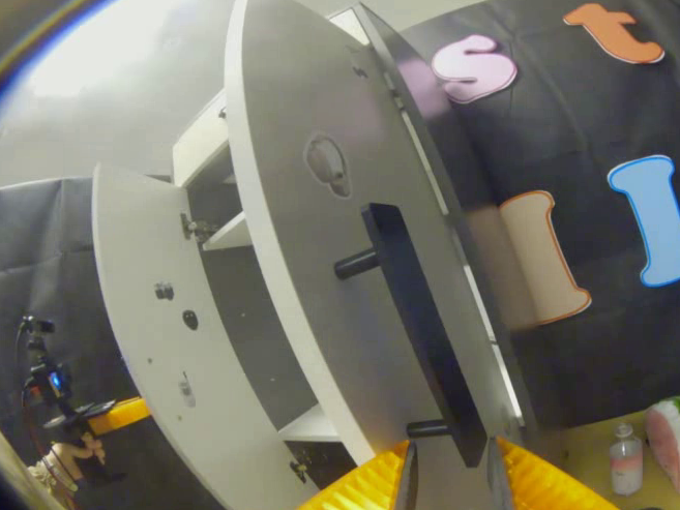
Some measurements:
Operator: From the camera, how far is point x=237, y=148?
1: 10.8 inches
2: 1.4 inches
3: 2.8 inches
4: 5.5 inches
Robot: 4
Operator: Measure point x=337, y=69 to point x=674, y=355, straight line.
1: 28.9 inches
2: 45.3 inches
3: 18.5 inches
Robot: 1
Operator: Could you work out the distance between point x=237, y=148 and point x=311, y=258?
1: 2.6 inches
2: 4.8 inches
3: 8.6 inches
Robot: 1
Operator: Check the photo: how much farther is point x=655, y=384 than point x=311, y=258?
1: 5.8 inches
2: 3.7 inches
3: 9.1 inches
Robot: 3
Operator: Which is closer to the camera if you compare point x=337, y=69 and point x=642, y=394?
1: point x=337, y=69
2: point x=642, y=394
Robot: 1
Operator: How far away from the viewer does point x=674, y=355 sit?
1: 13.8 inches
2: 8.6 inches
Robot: 1
